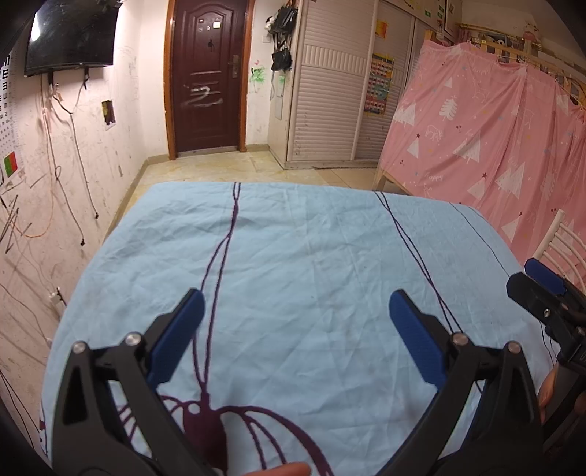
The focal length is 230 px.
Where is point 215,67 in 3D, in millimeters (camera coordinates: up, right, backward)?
(1702, -845, -1788)

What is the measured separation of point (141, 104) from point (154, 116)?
225mm

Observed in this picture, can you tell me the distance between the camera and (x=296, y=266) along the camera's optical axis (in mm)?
198

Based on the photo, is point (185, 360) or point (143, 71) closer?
point (185, 360)

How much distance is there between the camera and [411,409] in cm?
9.9

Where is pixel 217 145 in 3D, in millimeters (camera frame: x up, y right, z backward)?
(983, -914, -2350)

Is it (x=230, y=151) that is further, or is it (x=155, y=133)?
(x=230, y=151)

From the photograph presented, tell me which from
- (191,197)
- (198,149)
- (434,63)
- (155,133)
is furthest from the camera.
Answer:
(198,149)

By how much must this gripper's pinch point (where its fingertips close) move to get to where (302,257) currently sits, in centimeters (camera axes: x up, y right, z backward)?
(1.1, 0.6, -7.6)

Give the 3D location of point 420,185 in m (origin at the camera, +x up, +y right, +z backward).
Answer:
(0.333, 0.909, -1.461)

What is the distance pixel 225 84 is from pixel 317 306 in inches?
99.44

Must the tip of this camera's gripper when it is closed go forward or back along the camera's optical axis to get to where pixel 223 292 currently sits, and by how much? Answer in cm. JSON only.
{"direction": "forward", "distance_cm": 3.5}

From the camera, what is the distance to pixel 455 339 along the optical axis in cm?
6.2

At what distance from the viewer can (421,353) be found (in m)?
0.07

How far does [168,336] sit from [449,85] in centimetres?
185.2

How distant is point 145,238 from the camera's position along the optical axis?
0.20m

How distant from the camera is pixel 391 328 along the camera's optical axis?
0.15 meters

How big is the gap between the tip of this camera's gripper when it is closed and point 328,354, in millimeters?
53

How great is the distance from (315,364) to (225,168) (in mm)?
2194

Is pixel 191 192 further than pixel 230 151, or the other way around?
pixel 230 151

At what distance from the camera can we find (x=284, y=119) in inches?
76.19

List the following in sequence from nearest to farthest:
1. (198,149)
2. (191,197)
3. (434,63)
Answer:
(191,197)
(434,63)
(198,149)

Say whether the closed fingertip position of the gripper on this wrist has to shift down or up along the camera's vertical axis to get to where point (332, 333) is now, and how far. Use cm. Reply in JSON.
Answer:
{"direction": "down", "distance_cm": 3.9}

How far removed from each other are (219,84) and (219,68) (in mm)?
180

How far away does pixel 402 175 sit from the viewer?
1612 mm

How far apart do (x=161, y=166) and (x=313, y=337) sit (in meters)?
2.52

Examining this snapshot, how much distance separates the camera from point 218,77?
73.70 inches
